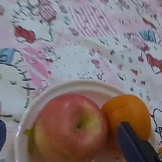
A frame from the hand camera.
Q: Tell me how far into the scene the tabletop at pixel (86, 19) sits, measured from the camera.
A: 353 millimeters
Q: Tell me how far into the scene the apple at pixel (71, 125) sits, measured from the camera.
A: 161 millimeters
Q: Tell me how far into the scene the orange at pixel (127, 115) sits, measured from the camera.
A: 181 millimeters
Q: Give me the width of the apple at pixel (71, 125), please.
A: 83 millimeters
